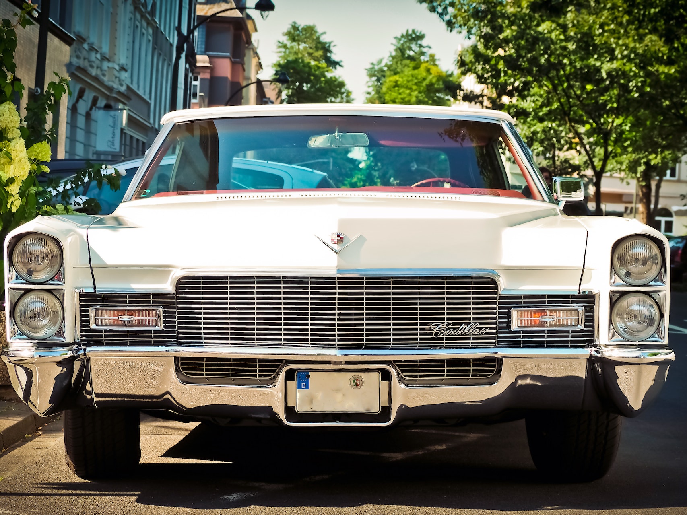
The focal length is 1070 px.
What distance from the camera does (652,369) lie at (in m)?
4.20

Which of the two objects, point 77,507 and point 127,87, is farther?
point 127,87

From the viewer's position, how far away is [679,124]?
28293mm

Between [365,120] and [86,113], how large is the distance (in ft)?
86.3

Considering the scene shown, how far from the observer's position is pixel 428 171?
17.9 feet

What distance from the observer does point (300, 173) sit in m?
5.41

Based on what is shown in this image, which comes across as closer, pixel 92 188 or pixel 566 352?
pixel 566 352

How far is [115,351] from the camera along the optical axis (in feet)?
13.6

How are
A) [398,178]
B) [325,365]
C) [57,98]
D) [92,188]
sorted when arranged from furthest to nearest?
[92,188] → [57,98] → [398,178] → [325,365]

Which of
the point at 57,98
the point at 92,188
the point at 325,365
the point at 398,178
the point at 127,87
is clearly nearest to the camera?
the point at 325,365

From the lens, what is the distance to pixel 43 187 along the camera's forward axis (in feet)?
25.8

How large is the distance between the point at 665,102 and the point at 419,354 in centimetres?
2568

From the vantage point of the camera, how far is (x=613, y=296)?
4195 mm

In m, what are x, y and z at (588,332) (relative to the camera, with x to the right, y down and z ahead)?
(0.97, 0.30, 4.21)

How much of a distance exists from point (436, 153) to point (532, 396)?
172cm

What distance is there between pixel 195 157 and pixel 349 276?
168cm

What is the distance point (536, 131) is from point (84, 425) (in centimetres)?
3119

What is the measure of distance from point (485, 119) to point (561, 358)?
191 centimetres

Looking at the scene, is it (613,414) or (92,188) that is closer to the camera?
(613,414)

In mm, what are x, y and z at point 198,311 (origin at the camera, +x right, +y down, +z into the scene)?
(-570, 211, 4186)

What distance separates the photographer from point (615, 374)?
4.17 meters

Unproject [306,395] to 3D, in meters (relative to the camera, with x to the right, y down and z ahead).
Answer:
(-0.14, 0.53, 4.09)

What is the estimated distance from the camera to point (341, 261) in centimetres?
411
